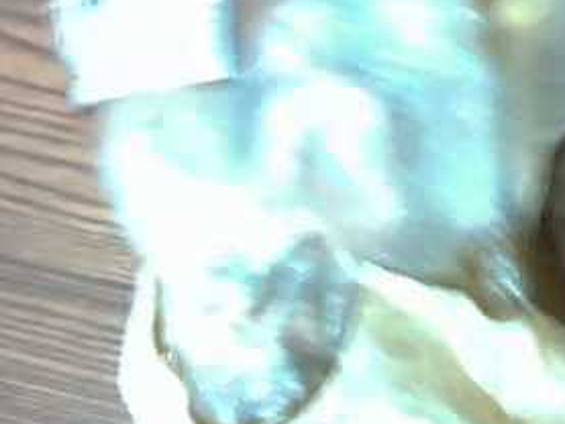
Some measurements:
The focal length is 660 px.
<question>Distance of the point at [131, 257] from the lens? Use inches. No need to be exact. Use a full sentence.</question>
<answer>From the lens, the point at [131, 257] is about 9 inches away.</answer>
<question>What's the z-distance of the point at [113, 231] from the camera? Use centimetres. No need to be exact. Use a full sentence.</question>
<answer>Measured from the camera, the point at [113, 231] is 22 centimetres away.</answer>
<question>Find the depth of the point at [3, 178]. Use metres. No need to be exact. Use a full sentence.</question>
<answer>The point at [3, 178] lies at roughly 0.23 metres from the camera.</answer>
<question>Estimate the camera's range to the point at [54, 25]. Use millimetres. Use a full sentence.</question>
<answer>The point at [54, 25] is at a depth of 214 millimetres.</answer>
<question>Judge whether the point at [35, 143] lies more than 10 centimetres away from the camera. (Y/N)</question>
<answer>Y.</answer>
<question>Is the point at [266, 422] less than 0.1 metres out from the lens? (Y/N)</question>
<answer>N.</answer>
